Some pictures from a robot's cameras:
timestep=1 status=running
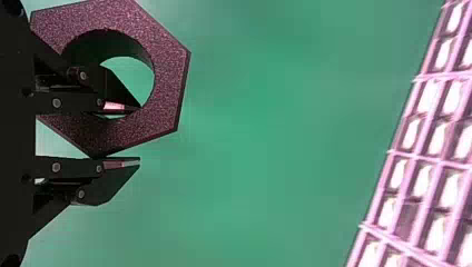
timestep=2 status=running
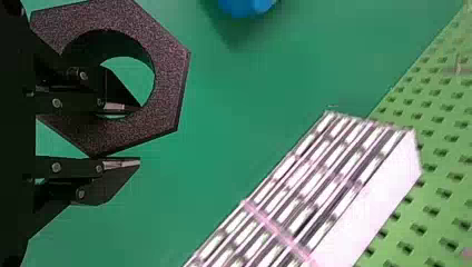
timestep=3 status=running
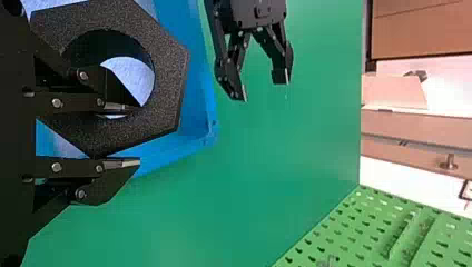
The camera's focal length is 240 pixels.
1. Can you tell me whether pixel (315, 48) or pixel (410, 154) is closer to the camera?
Pixel (315, 48)
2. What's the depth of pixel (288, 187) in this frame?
28.5 inches
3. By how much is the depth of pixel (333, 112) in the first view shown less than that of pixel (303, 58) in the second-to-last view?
4.7 inches
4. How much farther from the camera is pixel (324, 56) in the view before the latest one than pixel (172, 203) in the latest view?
4.8 inches
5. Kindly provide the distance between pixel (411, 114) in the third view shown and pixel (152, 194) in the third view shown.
93.4 inches
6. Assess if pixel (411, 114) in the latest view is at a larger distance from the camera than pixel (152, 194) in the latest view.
Yes
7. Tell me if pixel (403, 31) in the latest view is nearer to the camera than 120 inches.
Yes
